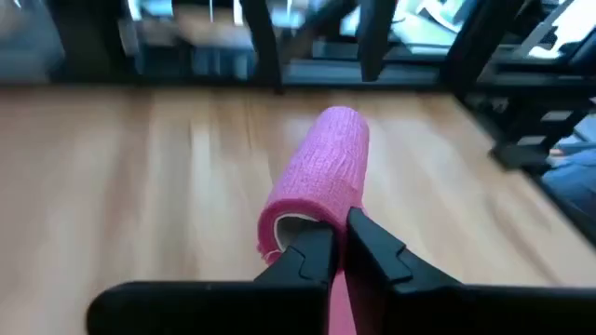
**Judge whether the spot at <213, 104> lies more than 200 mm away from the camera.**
Yes

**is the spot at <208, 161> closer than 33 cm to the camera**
Yes

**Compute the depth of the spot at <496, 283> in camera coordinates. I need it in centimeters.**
19.6 cm

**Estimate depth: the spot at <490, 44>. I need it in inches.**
12.1 in

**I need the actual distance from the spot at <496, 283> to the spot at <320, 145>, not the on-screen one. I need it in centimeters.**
16.2 cm

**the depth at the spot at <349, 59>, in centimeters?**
33.5 cm

